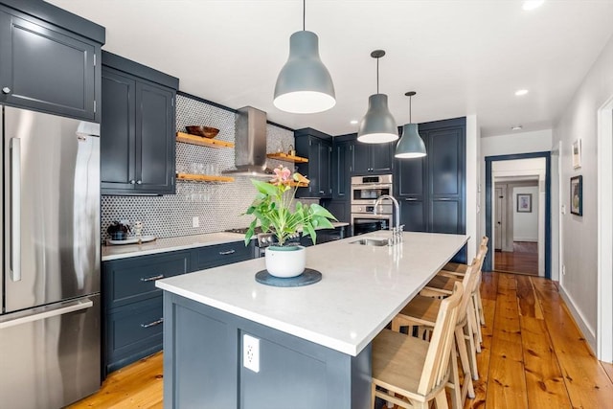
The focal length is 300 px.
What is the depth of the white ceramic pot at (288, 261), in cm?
144.6
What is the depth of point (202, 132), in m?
3.270
